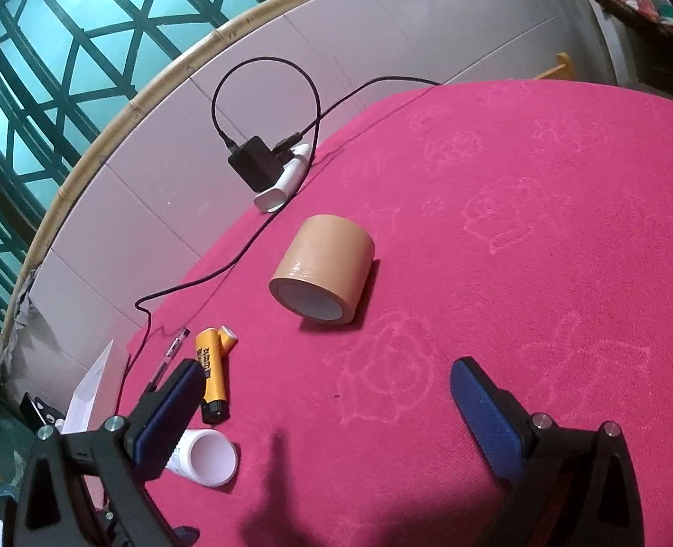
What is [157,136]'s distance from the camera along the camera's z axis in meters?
0.364

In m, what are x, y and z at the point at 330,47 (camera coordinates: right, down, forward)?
(-0.007, -0.401, 0.405)

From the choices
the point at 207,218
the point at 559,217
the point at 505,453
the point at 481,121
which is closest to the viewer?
the point at 505,453

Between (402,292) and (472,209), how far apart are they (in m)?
0.070

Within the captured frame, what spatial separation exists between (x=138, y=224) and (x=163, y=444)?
18.05 inches

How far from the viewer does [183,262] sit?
0.461 meters

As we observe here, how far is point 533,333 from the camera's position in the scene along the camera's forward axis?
0.338 feet

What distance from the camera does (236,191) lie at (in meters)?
0.453

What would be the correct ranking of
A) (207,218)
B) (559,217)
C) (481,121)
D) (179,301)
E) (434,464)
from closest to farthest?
(434,464)
(559,217)
(481,121)
(179,301)
(207,218)

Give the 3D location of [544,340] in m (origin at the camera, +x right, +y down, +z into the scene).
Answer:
(0.087, 0.028, 0.098)

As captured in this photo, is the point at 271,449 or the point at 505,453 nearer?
the point at 505,453

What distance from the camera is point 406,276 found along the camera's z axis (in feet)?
0.558

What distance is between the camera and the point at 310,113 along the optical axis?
1.458 feet

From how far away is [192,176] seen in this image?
41.4 cm

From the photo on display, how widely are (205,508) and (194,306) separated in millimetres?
265

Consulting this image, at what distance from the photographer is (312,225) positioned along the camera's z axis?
171 mm

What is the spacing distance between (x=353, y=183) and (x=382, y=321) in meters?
0.181

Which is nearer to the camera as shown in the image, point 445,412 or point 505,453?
point 505,453

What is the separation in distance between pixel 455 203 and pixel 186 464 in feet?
0.766

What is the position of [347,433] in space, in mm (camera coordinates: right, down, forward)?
(6, 77, 126)

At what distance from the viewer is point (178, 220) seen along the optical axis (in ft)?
1.414

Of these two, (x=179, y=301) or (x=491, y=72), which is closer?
(x=179, y=301)

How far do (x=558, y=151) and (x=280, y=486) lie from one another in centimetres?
26.8
